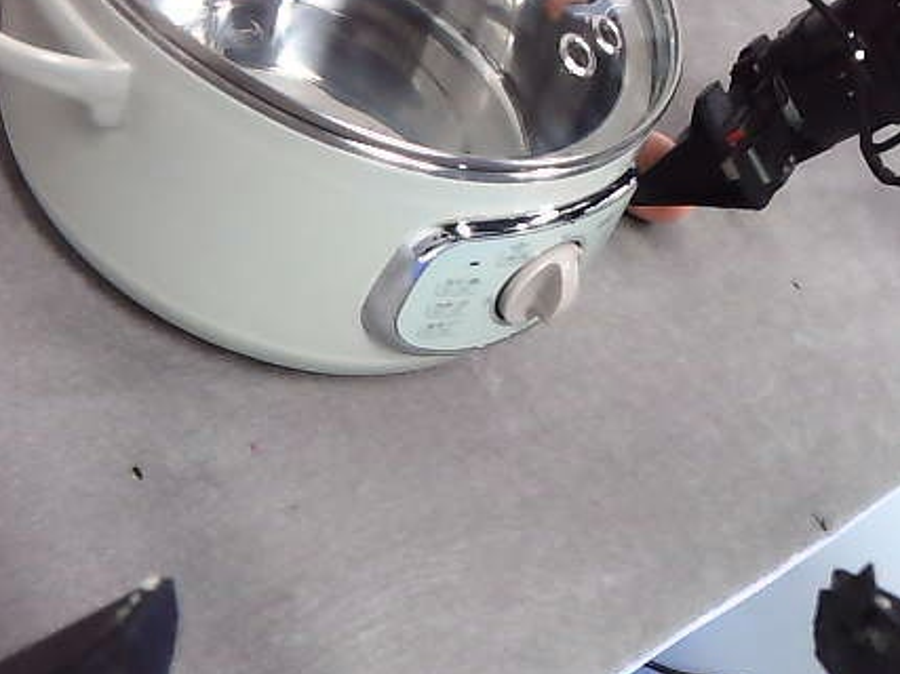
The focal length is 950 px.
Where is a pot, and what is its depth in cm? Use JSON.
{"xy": [340, 133], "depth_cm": 27.9}
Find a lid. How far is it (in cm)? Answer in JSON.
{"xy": [441, 38], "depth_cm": 45.8}
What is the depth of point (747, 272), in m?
0.559
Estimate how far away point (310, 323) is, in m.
0.345
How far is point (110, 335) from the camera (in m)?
0.370
